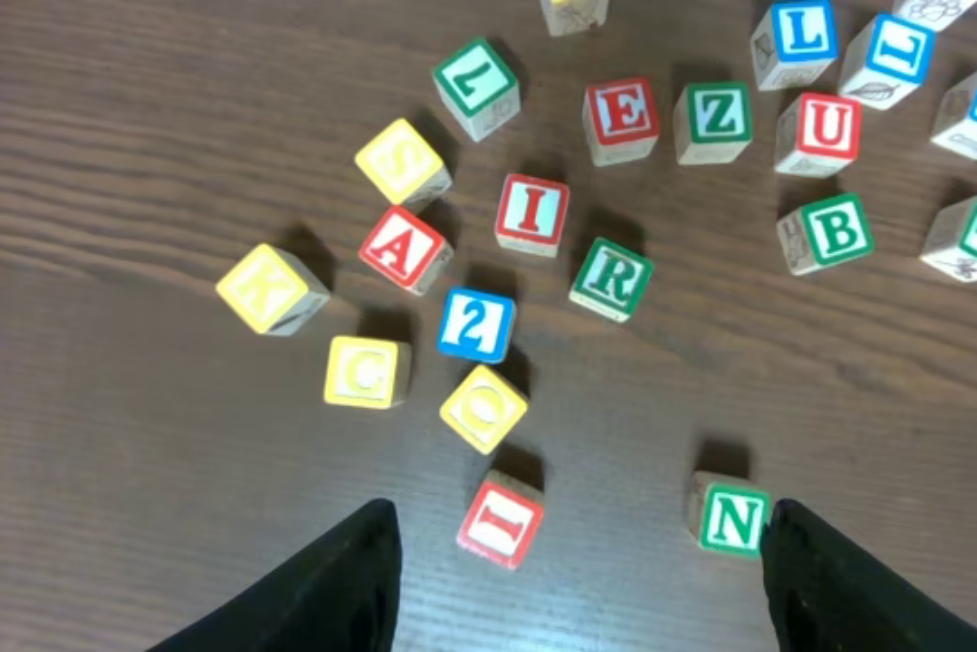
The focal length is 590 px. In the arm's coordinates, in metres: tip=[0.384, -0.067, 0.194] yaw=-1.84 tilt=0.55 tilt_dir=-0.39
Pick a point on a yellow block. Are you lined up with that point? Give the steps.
Yellow block: at (487, 406)
Spot straight below the gripper: (544, 428)
Error right in the image ≈ -0.026 m
Error up in the image ≈ 0.012 m
Image right, in the arm's axes = (cos(yaw), sin(yaw)) = (cos(-1.84), sin(-1.84)) = (-0.266, -0.964)
Image up, in the arm's axes = (-sin(yaw), cos(yaw)) = (0.964, -0.266)
Move = error right × image right + error up × image up = -0.026 × (-0.266, -0.964) + 0.012 × (0.964, -0.266) = (0.018, 0.022) m
Goal = tip + move = (0.384, -0.067) + (0.018, 0.022) = (0.402, -0.045) m
Distance to move = √(0.018² + 0.022²) = 0.028 m
Lined up (within 0.02 m)? 0.028 ≥ 0.02, so no
